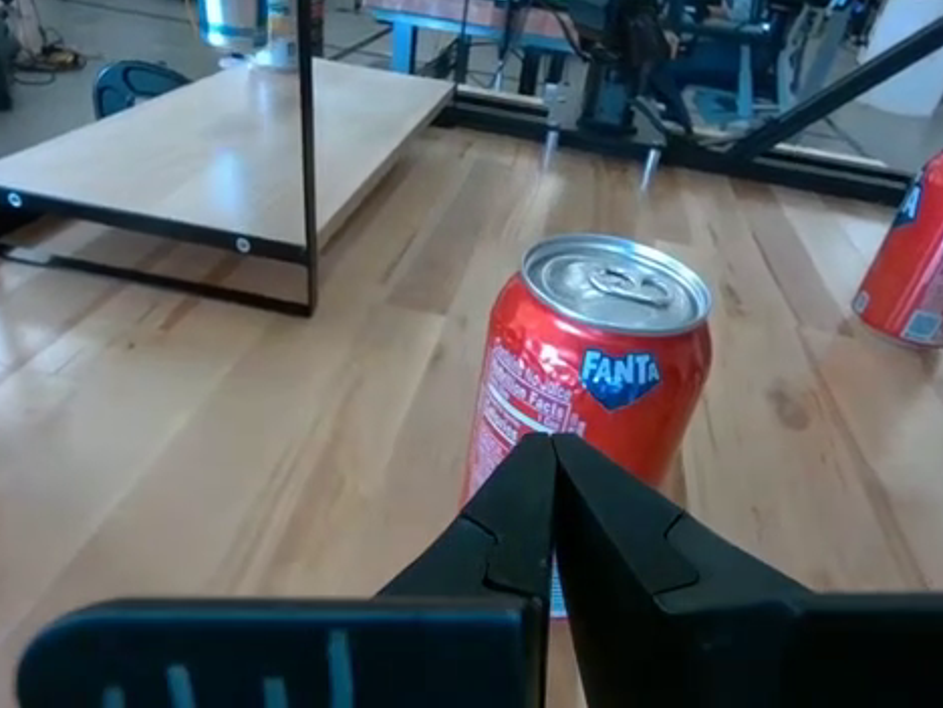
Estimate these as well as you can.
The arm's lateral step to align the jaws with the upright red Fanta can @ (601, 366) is 17 mm to the right.
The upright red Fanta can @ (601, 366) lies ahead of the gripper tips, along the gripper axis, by 58 mm.
